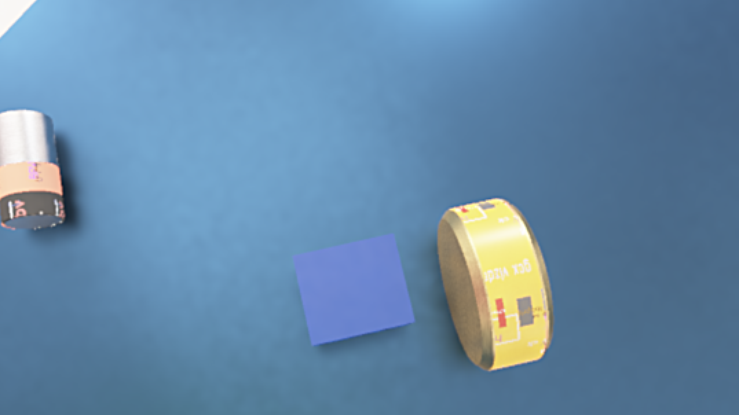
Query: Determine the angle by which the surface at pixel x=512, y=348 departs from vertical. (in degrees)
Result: 38 degrees.
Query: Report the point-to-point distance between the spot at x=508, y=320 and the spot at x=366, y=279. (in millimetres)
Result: 77 millimetres.
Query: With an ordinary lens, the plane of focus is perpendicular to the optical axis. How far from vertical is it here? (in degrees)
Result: 78 degrees.
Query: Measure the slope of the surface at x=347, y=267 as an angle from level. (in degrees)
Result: 0 degrees.
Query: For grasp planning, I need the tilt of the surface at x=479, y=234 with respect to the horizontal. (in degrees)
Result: 32 degrees.
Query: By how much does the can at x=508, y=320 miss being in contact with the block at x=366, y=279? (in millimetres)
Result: 26 millimetres.
